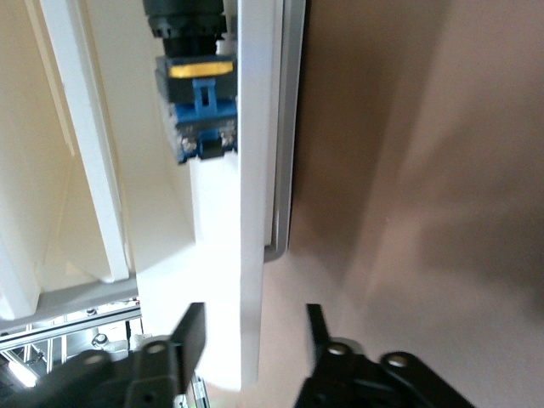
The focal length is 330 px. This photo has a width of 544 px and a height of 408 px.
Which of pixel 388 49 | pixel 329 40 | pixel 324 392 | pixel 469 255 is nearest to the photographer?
pixel 324 392

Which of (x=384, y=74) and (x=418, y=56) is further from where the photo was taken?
(x=384, y=74)

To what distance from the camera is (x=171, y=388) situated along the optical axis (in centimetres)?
8.8

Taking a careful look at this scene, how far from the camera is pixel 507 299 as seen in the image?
0.132m

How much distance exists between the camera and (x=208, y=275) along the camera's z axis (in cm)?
29.2

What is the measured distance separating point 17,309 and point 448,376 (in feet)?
0.946

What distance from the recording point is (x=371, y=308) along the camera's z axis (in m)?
0.217

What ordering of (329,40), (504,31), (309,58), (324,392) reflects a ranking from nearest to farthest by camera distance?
(324,392) → (504,31) → (329,40) → (309,58)

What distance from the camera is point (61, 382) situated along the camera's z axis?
9.5 centimetres

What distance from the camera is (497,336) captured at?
138mm

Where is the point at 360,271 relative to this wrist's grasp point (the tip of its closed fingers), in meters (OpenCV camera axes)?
(0.068, -0.019, 0.057)

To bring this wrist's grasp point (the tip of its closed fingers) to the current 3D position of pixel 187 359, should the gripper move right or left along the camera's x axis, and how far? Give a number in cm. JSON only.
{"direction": "left", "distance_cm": 2.4}

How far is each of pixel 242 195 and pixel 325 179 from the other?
4.52 inches

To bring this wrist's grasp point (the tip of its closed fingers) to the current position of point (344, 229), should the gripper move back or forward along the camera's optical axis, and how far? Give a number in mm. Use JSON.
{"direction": "forward", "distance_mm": 68}

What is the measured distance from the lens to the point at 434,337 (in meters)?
0.169

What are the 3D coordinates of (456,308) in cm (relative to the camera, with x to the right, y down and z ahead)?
(8.6, 4.8, 15.5)

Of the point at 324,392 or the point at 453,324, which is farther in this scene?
the point at 453,324

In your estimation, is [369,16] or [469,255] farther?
[369,16]

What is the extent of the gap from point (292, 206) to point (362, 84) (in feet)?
0.451

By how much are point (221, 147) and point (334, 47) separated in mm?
108

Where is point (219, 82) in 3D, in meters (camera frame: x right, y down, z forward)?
(-0.025, -0.057, 0.151)

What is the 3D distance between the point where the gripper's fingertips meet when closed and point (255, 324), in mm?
26

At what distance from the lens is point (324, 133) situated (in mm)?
238

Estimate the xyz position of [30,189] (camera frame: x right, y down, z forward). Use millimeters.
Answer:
(-210, -16, 280)

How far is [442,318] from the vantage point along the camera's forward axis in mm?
163

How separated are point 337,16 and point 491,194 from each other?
0.474ft

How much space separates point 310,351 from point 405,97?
0.425 feet
